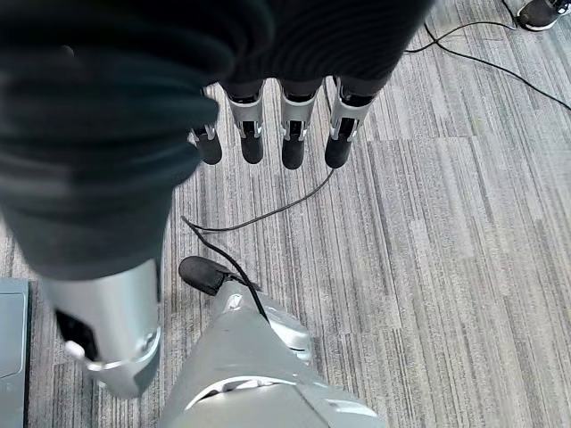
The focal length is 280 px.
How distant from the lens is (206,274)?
0.577 metres

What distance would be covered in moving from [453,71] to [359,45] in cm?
87.7

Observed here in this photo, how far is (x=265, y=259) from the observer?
616 millimetres

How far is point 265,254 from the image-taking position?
0.618 metres

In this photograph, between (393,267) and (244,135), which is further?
(393,267)

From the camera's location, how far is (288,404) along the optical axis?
114 mm

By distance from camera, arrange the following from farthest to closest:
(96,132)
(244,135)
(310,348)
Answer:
(310,348), (244,135), (96,132)

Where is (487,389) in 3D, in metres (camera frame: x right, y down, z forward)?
(0.440, 0.331, 0.572)

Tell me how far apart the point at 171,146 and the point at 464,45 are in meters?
0.991

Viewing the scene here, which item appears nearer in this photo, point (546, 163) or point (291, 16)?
point (291, 16)

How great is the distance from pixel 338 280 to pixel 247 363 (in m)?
0.476

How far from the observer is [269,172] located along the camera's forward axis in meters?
0.657

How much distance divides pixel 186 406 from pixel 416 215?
660 millimetres

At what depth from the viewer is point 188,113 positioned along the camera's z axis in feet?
0.204

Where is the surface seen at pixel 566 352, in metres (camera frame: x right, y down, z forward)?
(0.638, 0.273, 0.598)

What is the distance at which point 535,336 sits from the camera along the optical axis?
0.603m

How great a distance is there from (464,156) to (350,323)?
492 mm

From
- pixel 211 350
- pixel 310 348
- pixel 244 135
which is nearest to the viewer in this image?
pixel 244 135

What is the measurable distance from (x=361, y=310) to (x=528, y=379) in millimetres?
372

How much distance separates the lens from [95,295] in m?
0.068

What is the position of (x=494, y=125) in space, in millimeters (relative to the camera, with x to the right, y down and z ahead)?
(561, -257, 710)

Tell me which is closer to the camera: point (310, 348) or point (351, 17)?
point (351, 17)

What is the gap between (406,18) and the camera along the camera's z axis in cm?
7.0
